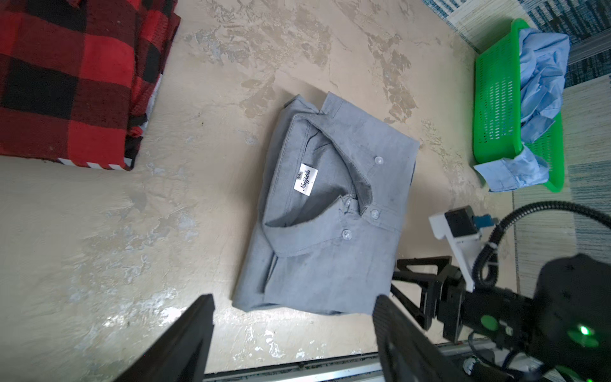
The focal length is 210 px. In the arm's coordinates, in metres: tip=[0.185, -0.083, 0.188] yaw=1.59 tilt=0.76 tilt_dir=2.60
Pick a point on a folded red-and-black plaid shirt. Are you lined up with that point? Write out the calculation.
Folded red-and-black plaid shirt: at (66, 83)
Where the gripper would land if lowered straight down: (222, 254)
Error right in the picture ≈ -0.138 m
Error up in the picture ≈ 0.143 m
Picture right, in the arm's axes = (cos(yaw), sin(yaw)) = (cos(1.59), sin(1.59)) = (-0.019, 1.000)
Picture up, in the arm's axes = (-sin(yaw), cos(yaw)) = (-1.000, -0.019)
Move = error right · picture right + error up · picture up = -0.138 · (-0.019, 1.000) + 0.143 · (-1.000, -0.019) = (-0.140, -0.141) m
Goal = tip + move = (0.185, -0.083) + (-0.140, -0.141) = (0.045, -0.224) m
Length of the move = √((-0.140)² + (-0.141)²) = 0.199 m
Lined up (within 0.02 m)? 0.199 ≥ 0.02, so no
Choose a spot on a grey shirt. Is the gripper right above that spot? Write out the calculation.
Grey shirt: at (330, 215)
Where the gripper would land if lowered straight down: (222, 254)
Error right in the picture ≈ 0.110 m
Error up in the picture ≈ 0.042 m
Picture right, in the arm's axes = (cos(yaw), sin(yaw)) = (cos(1.59), sin(1.59)) = (-0.019, 1.000)
Picture up, in the arm's axes = (-sin(yaw), cos(yaw)) = (-1.000, -0.019)
Move = error right · picture right + error up · picture up = 0.110 · (-0.019, 1.000) + 0.042 · (-1.000, -0.019) = (-0.044, 0.109) m
Goal = tip + move = (0.185, -0.083) + (-0.044, 0.109) = (0.141, 0.026) m
Length of the move = √((-0.044)² + 0.109²) = 0.118 m
Lined up (within 0.02 m)? 0.118 ≥ 0.02, so no
